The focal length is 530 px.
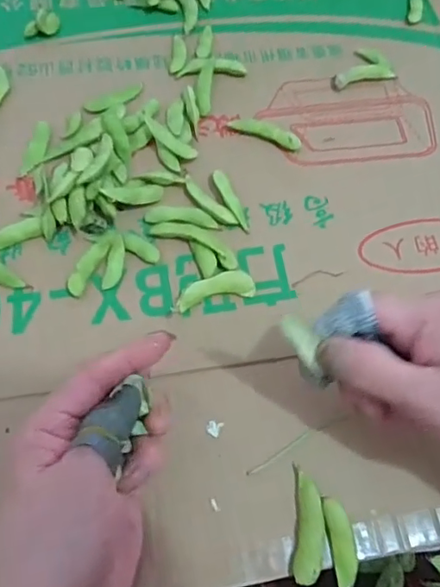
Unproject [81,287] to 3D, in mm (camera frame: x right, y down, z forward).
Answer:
(-88, -4, 341)

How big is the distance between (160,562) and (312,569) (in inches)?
3.12

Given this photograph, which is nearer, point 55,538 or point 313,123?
point 55,538

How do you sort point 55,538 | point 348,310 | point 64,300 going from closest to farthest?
point 55,538, point 348,310, point 64,300

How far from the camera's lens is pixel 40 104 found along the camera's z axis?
400 millimetres

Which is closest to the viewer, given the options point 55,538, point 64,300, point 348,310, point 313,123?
point 55,538

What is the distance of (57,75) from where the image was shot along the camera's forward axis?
41.4 centimetres

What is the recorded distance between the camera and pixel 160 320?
1.116 feet

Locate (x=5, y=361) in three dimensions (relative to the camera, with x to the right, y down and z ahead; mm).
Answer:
(-129, 40, 324)

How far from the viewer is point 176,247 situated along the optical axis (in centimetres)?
36.1

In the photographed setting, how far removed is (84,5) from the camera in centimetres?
44.6

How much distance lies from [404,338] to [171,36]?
1.070ft

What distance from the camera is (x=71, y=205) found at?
1.159ft

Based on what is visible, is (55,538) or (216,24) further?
(216,24)

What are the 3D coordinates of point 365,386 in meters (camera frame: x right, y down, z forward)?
(0.067, 0.042, 0.244)

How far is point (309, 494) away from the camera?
0.29 metres

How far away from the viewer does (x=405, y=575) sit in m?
0.46

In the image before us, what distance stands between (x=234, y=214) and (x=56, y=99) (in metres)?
0.17

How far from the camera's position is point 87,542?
224 mm

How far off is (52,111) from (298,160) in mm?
188

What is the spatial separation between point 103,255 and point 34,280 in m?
0.05

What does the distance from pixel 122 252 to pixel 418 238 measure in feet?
0.67

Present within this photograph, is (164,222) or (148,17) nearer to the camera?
(164,222)
